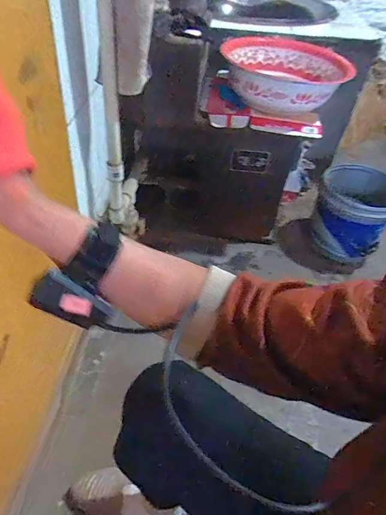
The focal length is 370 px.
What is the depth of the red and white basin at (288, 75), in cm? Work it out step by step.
Edges: (228, 73), (356, 73)
True size ≈ 40.5 cm
Apparent size = 356 - 228 = 128 px
Depth = focal length * true size / apparent size = 370 * 40.5 / 128 = 117.1 cm
